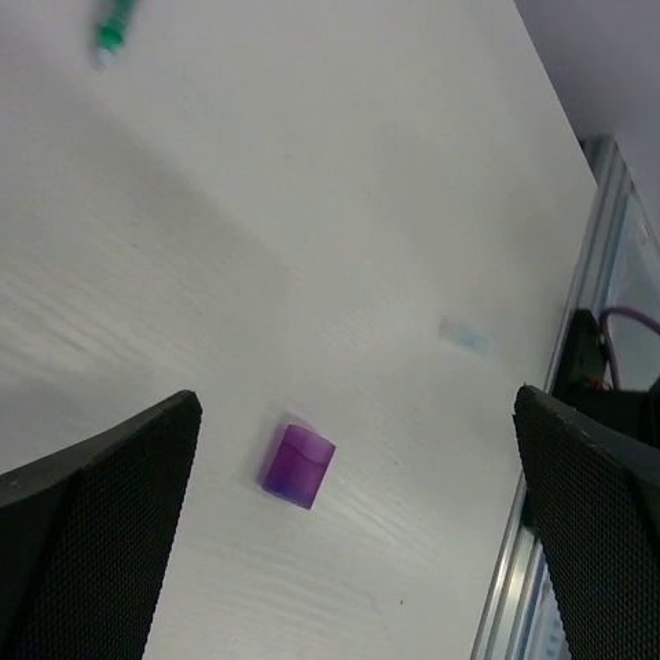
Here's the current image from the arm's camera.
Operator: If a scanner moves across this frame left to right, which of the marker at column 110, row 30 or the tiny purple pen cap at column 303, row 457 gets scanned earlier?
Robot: the marker
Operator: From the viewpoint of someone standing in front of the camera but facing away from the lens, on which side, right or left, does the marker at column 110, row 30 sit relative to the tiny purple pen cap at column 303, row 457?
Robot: left
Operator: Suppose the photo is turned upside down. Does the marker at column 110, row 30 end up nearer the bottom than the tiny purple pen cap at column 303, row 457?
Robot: yes
